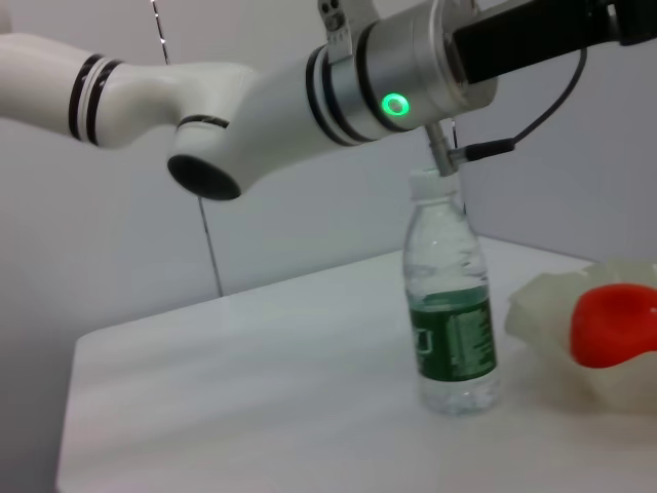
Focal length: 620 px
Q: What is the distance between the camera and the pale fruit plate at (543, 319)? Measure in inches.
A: Estimated at 19.9 in.
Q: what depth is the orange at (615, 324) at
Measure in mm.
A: Maybe 440 mm.
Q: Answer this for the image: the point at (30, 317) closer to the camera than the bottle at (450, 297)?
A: No.
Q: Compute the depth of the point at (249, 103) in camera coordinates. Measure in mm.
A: 380 mm from the camera.
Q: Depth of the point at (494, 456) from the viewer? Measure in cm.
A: About 39.8 cm from the camera.
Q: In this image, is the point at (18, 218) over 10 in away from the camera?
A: Yes.
